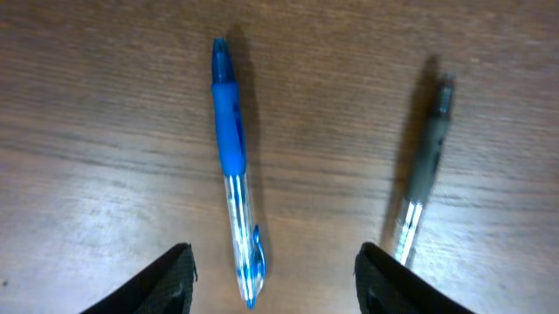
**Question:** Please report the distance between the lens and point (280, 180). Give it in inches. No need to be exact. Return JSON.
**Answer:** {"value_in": 5}

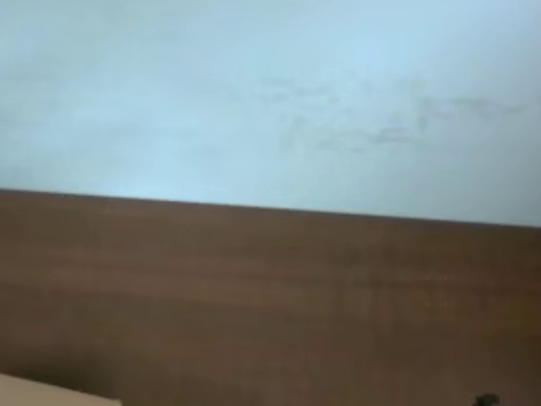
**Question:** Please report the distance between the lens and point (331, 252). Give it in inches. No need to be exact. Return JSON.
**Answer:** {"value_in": 31}

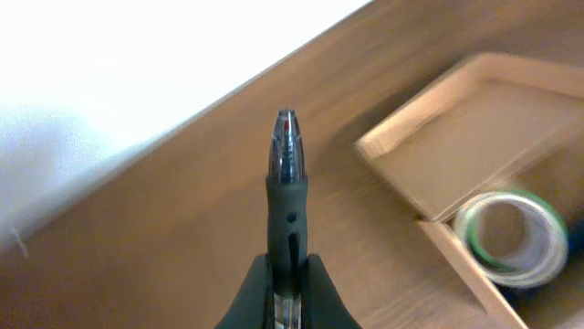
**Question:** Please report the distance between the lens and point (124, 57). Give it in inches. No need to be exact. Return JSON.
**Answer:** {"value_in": 13}

